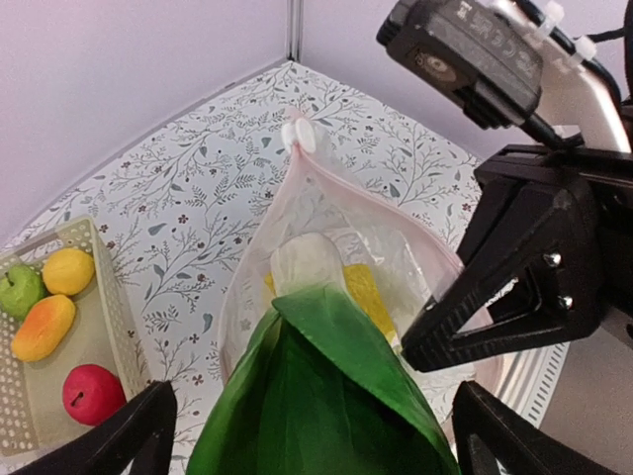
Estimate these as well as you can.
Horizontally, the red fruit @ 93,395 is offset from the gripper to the left.
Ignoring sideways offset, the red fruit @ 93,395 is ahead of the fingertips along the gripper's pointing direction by 120 millimetres.
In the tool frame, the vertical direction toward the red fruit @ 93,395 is down.
